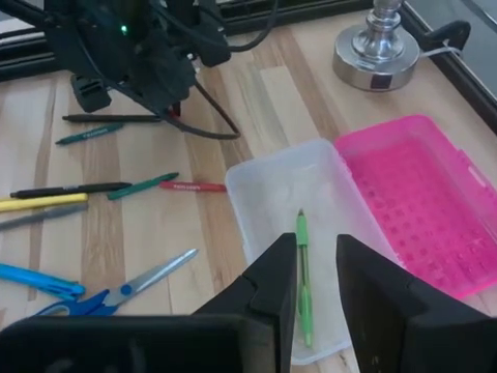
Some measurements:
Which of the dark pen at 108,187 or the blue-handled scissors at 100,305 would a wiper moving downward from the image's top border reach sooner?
the dark pen
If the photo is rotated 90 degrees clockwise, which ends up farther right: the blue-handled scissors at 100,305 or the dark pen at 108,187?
the dark pen
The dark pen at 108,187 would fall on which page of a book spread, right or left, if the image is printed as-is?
left
